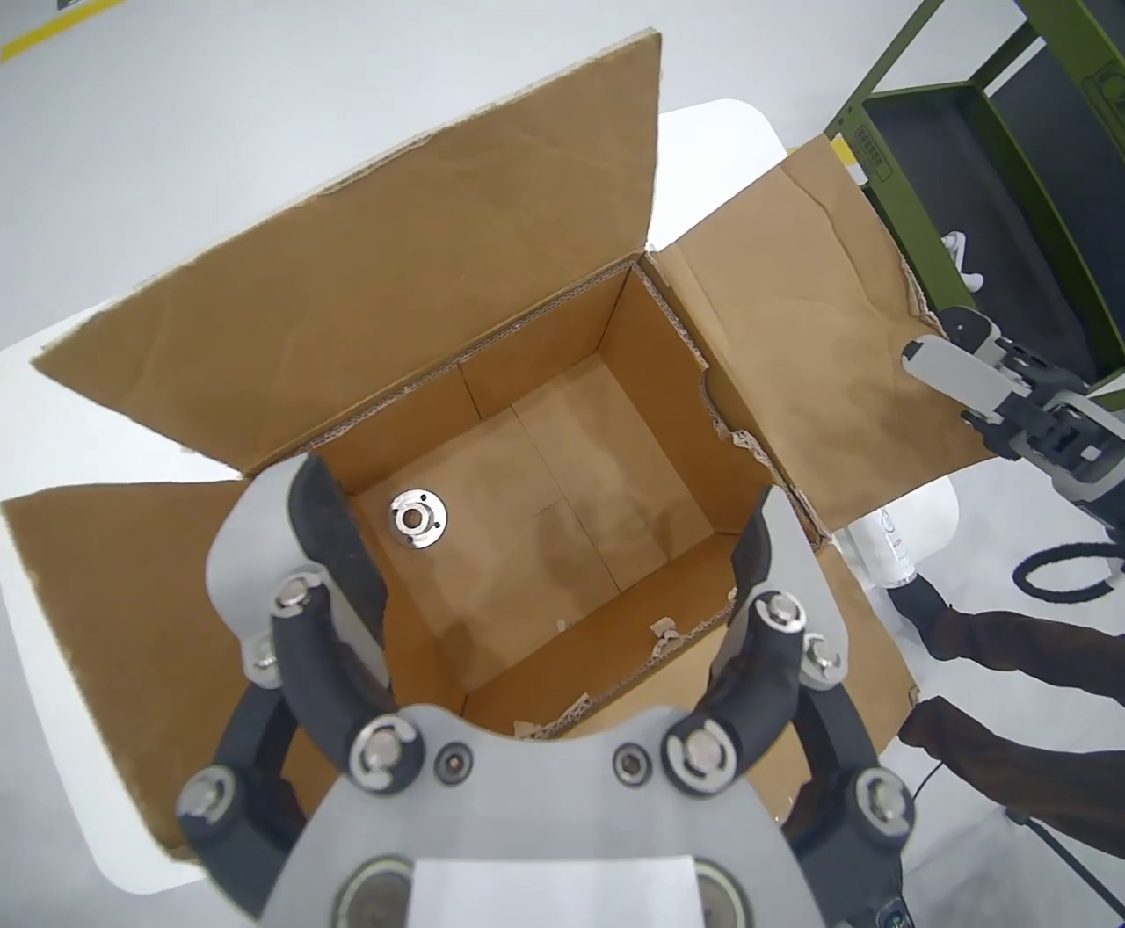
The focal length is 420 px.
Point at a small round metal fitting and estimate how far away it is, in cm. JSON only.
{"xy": [419, 518], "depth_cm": 41.3}
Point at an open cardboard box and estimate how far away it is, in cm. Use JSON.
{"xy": [395, 247], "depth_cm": 19.6}
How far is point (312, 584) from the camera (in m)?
0.08
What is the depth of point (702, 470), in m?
0.38
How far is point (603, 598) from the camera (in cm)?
41.5
